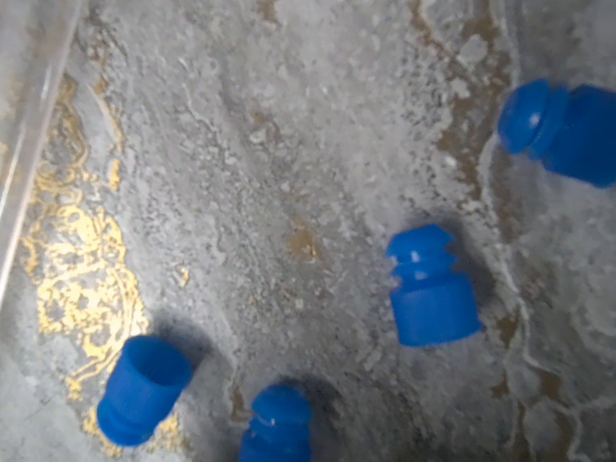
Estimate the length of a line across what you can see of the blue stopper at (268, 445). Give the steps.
Physical size: about 1.5 cm
Edge pixels: (241, 441), (312, 452)
Size in the image = sqrt((312 - 241)^2 + (452 - 441)^2) = 72 px
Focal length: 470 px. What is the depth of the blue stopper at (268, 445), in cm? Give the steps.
Distance = focal length * physical size / size in the image = 470 * 1.5 / 72 = 9.8 cm
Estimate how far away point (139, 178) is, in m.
0.103
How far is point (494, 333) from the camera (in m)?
0.101
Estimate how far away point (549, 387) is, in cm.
10.1
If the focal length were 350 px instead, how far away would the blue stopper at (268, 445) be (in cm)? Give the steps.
Distance = focal length * physical size / size in the image = 350 * 1.5 / 72 = 7.3 cm
